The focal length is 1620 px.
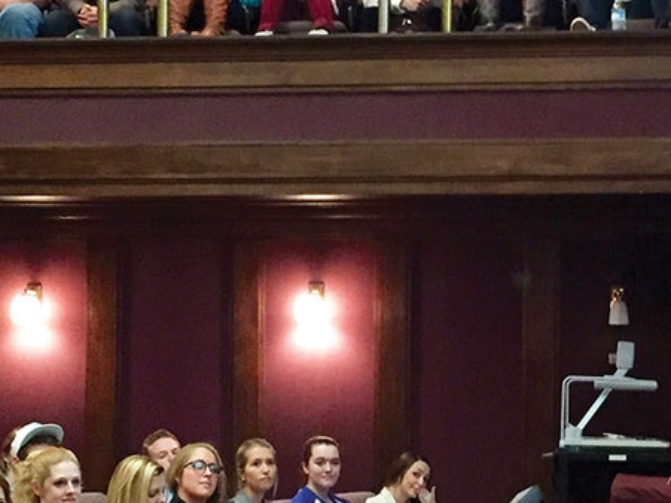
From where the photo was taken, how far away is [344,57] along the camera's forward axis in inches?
283

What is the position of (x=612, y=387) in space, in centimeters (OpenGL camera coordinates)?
(136, -67, -790)

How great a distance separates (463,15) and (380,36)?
18.6 inches

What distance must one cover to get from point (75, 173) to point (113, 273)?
2.20 metres

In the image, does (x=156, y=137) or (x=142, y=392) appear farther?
(x=142, y=392)

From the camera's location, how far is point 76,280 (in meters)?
9.50

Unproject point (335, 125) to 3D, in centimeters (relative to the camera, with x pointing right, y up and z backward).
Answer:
(0, 56, -721)

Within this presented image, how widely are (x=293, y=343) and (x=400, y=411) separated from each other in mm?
740

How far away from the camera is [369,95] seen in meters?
7.20

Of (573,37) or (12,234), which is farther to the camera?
(12,234)

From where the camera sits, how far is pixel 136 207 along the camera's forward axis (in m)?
9.32

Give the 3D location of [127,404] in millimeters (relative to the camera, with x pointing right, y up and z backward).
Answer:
(-1217, -893, -9462)

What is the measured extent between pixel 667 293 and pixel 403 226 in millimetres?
1523

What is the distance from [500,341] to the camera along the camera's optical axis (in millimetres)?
9201

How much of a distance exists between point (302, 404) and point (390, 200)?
4.47 ft

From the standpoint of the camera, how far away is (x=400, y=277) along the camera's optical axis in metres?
9.26

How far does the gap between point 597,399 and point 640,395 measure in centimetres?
91

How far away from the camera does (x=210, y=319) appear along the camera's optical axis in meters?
9.43

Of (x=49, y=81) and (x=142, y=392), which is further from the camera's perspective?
(x=142, y=392)

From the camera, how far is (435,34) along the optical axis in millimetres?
7139

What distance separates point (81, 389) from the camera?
31.1 ft
